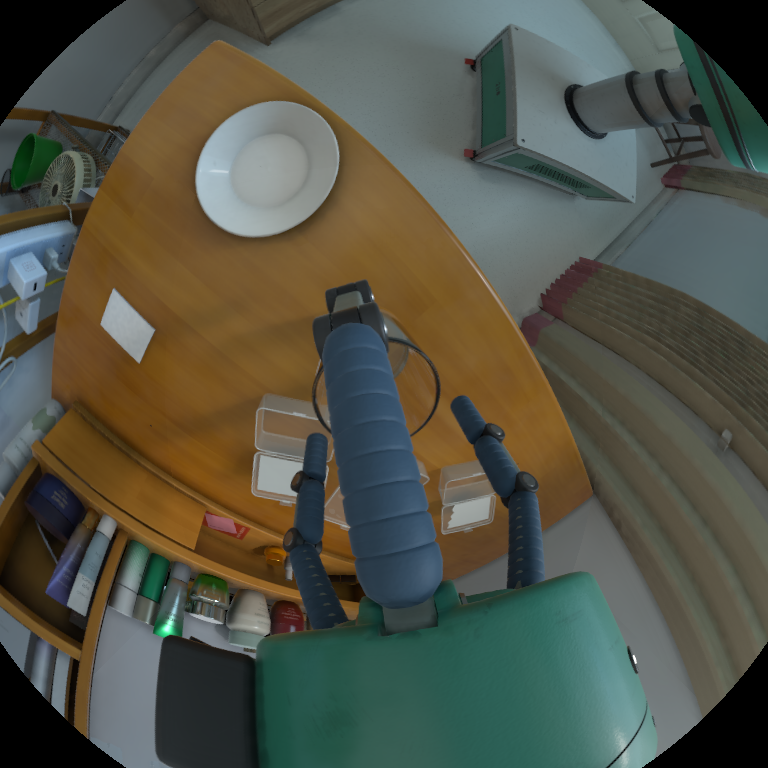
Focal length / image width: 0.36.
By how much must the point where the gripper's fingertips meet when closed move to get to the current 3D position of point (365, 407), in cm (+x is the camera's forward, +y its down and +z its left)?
(-12.4, -0.1, 0.0)

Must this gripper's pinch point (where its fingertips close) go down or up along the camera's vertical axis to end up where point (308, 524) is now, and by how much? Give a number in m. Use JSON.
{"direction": "down", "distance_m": 0.069}

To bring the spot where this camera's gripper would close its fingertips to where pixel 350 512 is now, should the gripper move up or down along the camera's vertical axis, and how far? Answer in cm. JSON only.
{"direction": "down", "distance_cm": 1.7}

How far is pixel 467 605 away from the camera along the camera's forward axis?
0.110ft

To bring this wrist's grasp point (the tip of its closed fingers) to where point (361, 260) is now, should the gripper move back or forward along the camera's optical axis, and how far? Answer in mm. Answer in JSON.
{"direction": "forward", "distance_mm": 33}

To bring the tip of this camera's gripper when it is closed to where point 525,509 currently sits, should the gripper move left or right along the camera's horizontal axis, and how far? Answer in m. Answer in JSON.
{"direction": "right", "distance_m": 0.069}

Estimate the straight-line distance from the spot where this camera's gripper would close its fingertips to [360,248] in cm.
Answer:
11.7

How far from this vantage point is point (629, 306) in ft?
2.085

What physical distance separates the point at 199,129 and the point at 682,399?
100.4 centimetres

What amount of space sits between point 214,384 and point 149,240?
158mm

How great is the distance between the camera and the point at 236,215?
160 millimetres

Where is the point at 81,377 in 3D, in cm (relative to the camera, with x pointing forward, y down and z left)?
(20.7, -0.8, 39.2)

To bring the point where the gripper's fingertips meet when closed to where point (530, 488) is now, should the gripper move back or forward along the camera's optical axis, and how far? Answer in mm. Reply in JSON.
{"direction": "back", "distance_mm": 56}

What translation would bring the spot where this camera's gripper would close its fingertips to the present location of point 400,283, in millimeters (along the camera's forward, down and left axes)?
(47, -89, -17)

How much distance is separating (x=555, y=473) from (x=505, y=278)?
0.823 m

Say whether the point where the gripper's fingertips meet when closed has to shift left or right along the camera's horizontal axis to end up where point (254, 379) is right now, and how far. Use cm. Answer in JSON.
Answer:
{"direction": "left", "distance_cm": 12.2}

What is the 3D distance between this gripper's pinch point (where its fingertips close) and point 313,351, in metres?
0.098

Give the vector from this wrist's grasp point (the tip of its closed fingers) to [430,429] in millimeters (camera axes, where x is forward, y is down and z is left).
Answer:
(135, 47, -56)

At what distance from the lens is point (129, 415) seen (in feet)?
0.810

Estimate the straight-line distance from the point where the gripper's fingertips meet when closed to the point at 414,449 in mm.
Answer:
170
